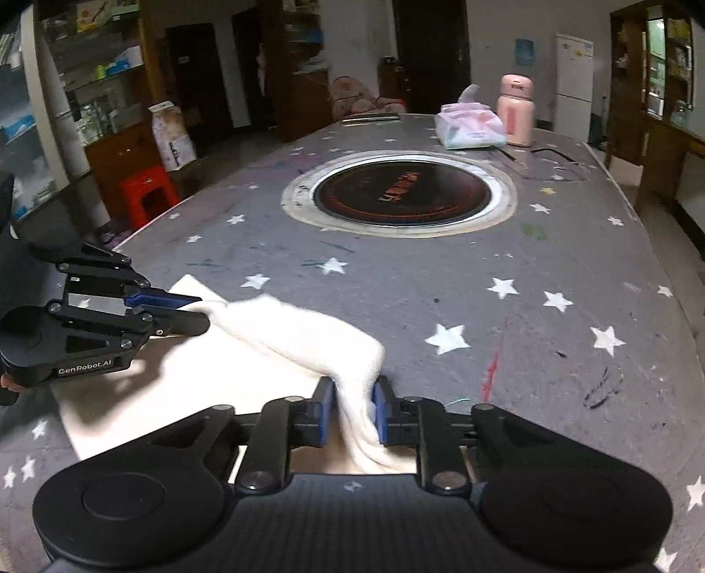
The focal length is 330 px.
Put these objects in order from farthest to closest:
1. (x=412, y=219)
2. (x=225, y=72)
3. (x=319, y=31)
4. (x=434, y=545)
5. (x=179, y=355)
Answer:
(x=225, y=72) > (x=319, y=31) > (x=412, y=219) > (x=179, y=355) > (x=434, y=545)

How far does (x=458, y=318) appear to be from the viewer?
22.1cm

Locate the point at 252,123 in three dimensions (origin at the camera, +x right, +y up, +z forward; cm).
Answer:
(-145.2, 263.5, 406.7)

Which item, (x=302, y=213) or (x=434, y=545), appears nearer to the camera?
(x=434, y=545)

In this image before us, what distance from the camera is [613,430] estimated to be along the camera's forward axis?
0.14 meters

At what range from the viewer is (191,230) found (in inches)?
15.21

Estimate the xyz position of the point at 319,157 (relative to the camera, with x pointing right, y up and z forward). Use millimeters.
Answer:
(-60, 273, 559)

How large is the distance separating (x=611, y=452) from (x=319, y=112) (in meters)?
4.24

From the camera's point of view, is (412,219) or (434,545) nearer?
(434,545)

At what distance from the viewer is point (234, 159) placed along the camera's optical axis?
327.0 centimetres

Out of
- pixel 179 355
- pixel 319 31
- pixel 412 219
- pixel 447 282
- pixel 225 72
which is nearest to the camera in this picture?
pixel 179 355

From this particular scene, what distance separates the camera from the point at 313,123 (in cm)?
353.3

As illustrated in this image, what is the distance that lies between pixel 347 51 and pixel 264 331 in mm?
4385

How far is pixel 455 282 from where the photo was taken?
25.0 centimetres

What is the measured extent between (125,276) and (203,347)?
0.253 ft

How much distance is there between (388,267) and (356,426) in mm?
167

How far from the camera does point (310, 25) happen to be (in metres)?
2.89

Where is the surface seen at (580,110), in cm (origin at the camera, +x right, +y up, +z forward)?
(280.6, 238.3, 274.3)

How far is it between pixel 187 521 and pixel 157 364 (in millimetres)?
189

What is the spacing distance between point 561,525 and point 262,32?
4219mm

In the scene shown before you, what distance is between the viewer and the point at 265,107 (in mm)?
3613

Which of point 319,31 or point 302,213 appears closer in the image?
point 302,213

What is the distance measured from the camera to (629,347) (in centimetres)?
17.6
